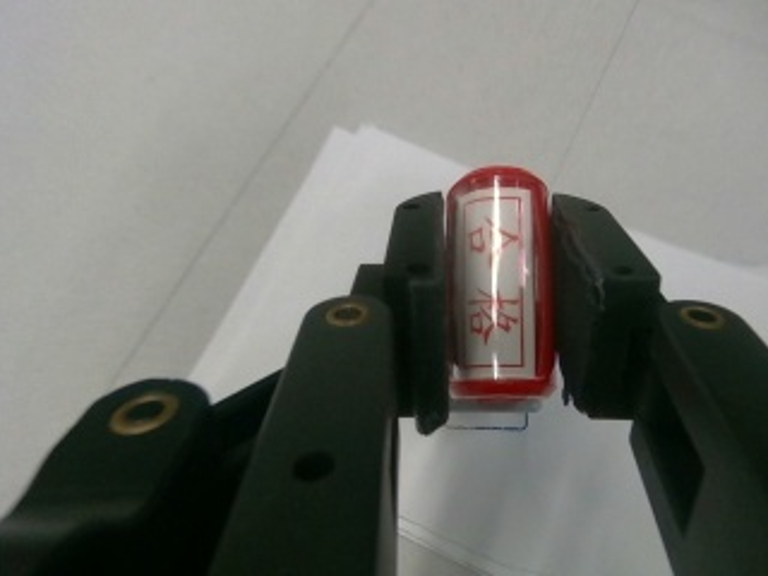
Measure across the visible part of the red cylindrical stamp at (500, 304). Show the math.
Physical size ≈ 4.7 cm
Edges: (496, 166), (503, 396)
Size in pixels = √((503 − 496)² + (396 − 166)²) = 230 px
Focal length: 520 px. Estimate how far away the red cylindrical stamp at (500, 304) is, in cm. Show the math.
Depth = focal length × physical size ÷ size in pixels = 520 × 4.7 ÷ 230 = 10.6 cm
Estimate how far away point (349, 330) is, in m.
0.076
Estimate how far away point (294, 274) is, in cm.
16.1
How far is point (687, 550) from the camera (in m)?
0.069
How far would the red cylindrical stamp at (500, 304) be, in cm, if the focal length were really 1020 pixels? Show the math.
Depth = focal length × physical size ÷ size in pixels = 1020 × 4.7 ÷ 230 = 20.8 cm
